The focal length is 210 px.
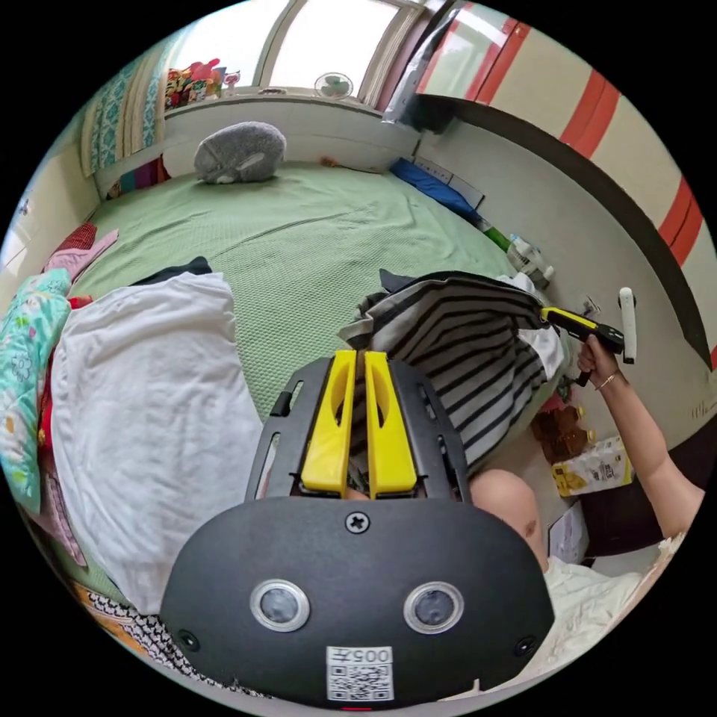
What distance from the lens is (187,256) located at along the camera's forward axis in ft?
1.081

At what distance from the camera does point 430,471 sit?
6.5cm

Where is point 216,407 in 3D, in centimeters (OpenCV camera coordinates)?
(-14.5, 4.5, 18.0)

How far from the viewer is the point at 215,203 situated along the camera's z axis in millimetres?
468

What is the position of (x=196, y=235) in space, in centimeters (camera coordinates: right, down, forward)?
(-41.5, -31.9, 36.9)

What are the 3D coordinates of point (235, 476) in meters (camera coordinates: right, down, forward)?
(-0.122, 0.110, 0.164)

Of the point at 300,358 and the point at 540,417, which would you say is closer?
the point at 300,358

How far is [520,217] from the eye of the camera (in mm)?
763

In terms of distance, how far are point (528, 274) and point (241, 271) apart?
3.441 feet

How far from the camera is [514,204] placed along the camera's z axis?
0.751 meters

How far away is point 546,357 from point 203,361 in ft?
2.368

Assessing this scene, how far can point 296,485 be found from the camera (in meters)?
0.062

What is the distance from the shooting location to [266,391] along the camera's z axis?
26.5 cm

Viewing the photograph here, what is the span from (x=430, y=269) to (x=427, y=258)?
0.167 feet

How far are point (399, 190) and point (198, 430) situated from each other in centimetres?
124.0

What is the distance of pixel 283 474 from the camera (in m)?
0.062

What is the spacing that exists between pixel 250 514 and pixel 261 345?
0.281 m

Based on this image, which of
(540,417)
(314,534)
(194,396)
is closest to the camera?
(314,534)

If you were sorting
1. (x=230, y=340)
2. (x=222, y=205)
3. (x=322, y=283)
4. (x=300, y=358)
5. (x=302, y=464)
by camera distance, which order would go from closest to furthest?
(x=302, y=464) < (x=230, y=340) < (x=300, y=358) < (x=322, y=283) < (x=222, y=205)

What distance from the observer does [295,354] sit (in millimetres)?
302

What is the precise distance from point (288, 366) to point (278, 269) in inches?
8.42

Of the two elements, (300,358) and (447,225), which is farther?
(447,225)

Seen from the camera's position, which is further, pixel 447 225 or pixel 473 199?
pixel 473 199
